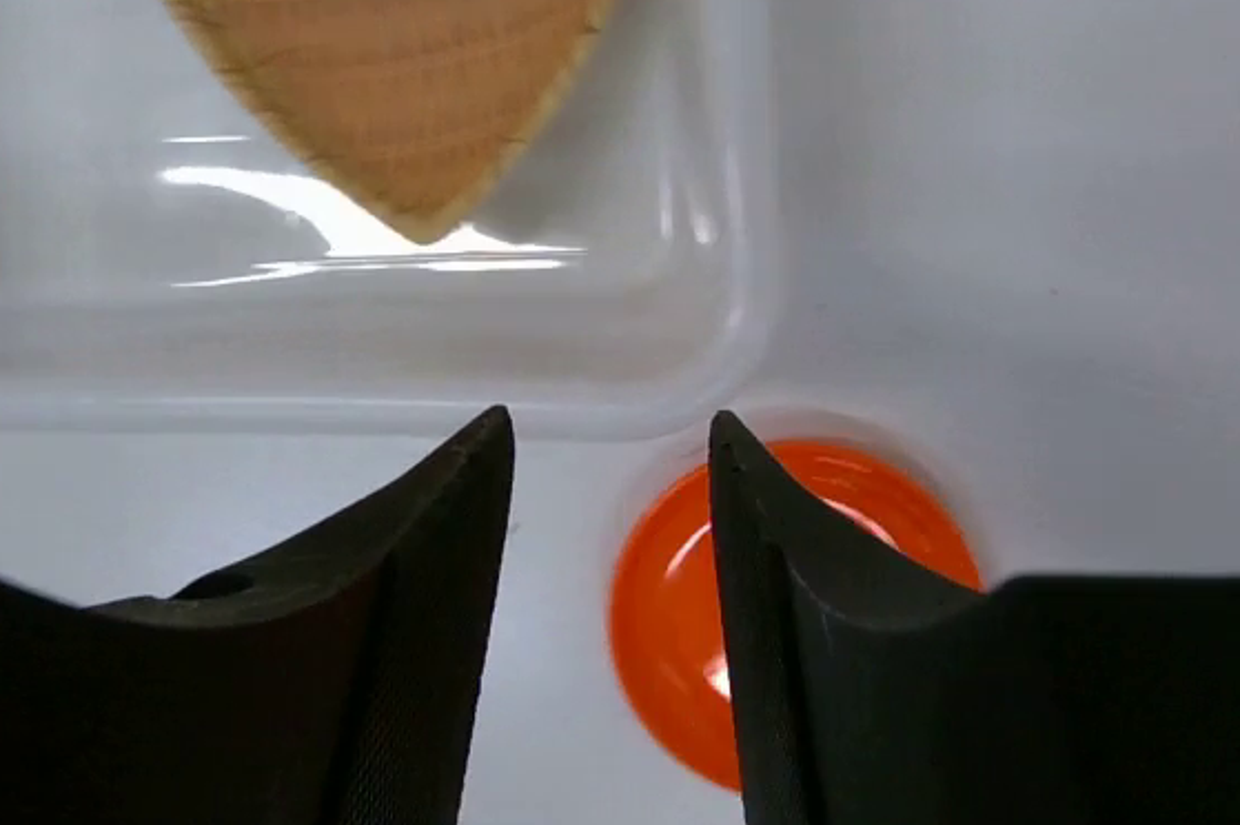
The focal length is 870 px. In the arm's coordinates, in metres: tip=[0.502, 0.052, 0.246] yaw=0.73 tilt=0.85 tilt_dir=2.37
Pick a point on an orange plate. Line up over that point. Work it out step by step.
Orange plate: pixel (664, 615)
Going straight down, the gripper lands at: (678, 347)
Offset right in the picture ≈ -0.006 m
Offset up in the picture ≈ -0.114 m
Picture right, in the arm's axes = (cos(yaw), sin(yaw)) = (cos(0.73), sin(0.73)) = (0.745, 0.667)
Picture up, in the arm's axes = (-sin(yaw), cos(yaw)) = (-0.667, 0.745)
Move = offset right · picture right + offset up · picture up = -0.006 · (0.745, 0.667) + (-0.114) · (-0.667, 0.745) = (0.072, -0.089) m
Goal = tip + move = (0.502, 0.052) + (0.072, -0.089) = (0.574, -0.037) m
Distance to move = √(0.072² + (-0.089)²) = 0.114 m
Lined up before the move (within 0.02 m)? 0.114 ≥ 0.02, so no
